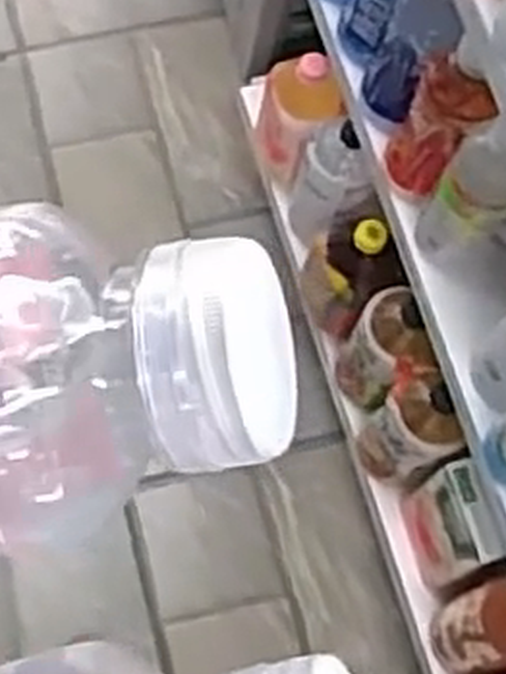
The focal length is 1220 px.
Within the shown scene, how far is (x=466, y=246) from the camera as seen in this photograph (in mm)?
1063

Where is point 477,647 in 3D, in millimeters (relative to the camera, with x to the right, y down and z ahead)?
(206, 284, 1212)

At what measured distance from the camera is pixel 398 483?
133.9cm

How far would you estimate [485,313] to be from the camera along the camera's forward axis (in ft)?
3.490

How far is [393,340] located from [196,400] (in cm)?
104.1

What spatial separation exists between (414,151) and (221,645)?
62.3 cm

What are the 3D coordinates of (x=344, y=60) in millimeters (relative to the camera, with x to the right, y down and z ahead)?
(90, -267, 1172)

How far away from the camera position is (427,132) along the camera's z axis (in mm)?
1052

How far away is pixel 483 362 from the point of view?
41.40 inches

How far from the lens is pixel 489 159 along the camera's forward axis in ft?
3.213

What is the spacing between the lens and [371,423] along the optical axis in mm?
1380

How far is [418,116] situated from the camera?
3.447 feet

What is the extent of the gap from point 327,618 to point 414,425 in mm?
302

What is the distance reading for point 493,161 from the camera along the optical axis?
97.8cm

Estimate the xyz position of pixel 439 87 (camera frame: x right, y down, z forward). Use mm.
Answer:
(153, -205, 1002)
